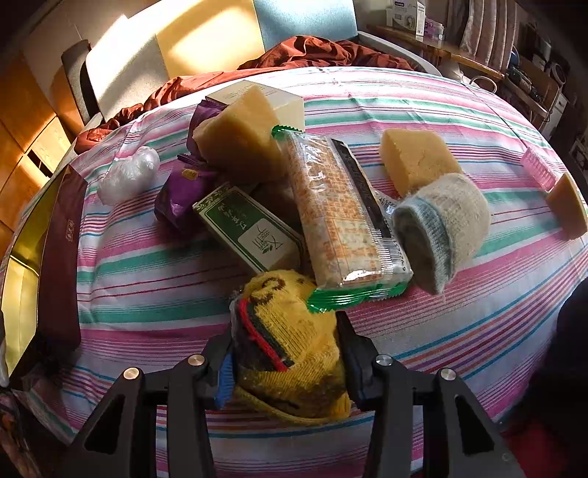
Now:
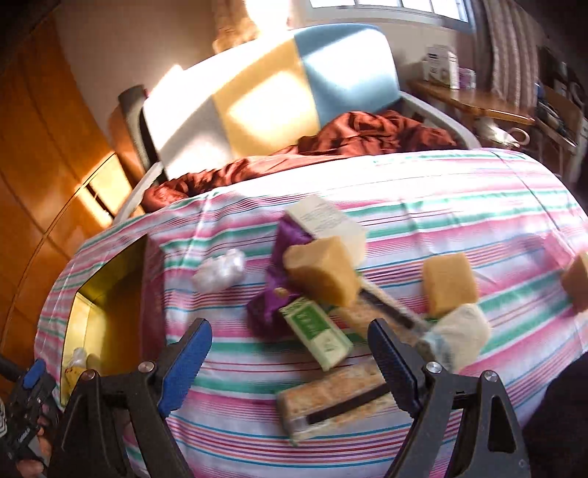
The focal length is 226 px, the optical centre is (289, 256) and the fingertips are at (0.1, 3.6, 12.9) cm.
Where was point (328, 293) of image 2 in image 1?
[248, 160]
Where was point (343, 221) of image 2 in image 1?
[273, 93]
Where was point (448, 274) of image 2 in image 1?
[418, 145]
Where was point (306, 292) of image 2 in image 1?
[222, 170]
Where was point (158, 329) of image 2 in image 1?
[71, 264]
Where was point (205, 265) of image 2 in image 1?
[112, 170]
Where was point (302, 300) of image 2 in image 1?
[223, 188]
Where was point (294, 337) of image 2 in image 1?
[213, 235]
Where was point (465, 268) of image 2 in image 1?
[440, 143]
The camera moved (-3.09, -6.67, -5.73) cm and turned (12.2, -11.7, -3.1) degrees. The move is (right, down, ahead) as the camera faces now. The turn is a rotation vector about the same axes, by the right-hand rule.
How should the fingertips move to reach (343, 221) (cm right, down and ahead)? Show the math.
Same point in image 1: (273, 93)
Lens distortion: too large to triangulate
Depth by eye: about 24.4 cm
Right of the camera: about 6.0 cm
Down from the camera: about -4.0 cm
From the fingertips = (right, down, depth) - fingertips = (6.0, -4.0, 24.4) - (0.1, 3.6, 12.9) = (5.9, -7.6, 11.5) cm
Between the fingers? no
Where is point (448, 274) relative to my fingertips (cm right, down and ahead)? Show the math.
Same point in image 1: (418, 145)
Lens distortion: too large to triangulate
Depth by eye: about 18.4 cm
Right of the camera: about 15.8 cm
Down from the camera: about 1.7 cm
From the fingertips = (right, down, depth) - fingertips = (15.8, 1.7, 18.4) - (0.1, 3.6, 12.9) = (15.7, -1.9, 5.5) cm
Between the fingers? no
